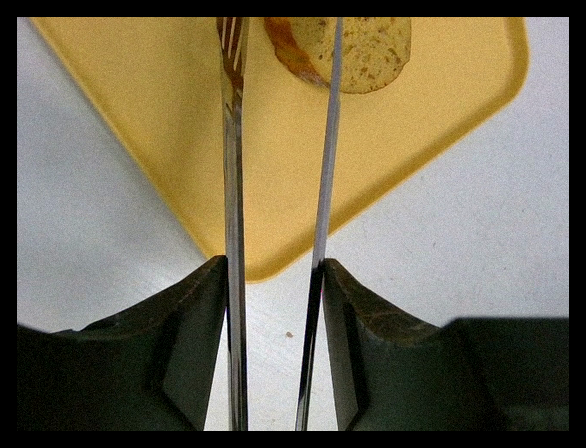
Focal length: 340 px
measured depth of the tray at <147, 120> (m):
0.193
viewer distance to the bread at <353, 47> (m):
0.203
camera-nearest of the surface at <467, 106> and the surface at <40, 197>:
surface at <40, 197>
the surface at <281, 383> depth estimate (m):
0.278
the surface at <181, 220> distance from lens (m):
0.207
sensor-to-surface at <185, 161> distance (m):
0.206
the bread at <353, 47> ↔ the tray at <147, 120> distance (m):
0.129
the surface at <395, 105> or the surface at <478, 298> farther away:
surface at <478, 298>
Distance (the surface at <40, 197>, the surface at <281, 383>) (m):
0.217
